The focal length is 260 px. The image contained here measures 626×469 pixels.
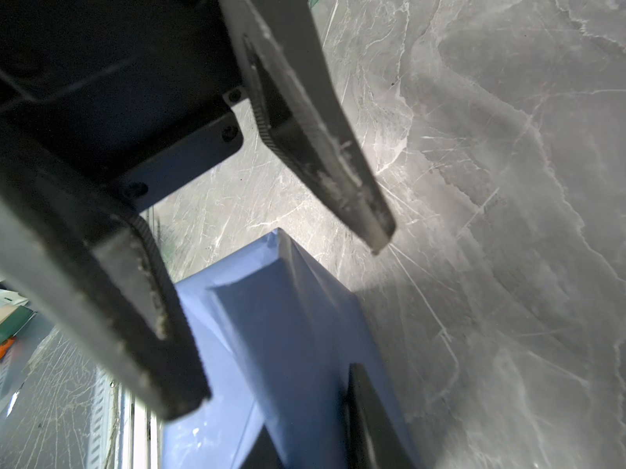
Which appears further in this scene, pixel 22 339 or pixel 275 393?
pixel 22 339

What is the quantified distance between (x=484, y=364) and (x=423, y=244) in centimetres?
9.1

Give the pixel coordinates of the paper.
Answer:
(297, 324)

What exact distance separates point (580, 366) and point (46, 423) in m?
0.68

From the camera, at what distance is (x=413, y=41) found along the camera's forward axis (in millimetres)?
309

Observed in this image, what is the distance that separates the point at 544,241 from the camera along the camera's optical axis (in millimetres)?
177

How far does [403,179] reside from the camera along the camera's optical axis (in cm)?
25.3

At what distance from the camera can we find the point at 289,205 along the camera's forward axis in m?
0.33

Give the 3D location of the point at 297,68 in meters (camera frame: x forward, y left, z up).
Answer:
(0.061, 0.004, 0.037)

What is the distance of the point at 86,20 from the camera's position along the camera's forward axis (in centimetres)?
6.3

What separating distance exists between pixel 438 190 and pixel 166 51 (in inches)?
8.64

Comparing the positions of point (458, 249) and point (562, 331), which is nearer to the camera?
point (562, 331)

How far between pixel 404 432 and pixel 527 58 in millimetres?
312

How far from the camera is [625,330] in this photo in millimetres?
143

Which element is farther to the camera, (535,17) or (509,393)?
(535,17)

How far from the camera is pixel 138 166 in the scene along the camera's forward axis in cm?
9.4

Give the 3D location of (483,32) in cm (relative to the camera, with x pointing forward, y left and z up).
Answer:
(26.1, -17.9, 20.0)

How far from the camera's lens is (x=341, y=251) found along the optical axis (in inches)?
10.39
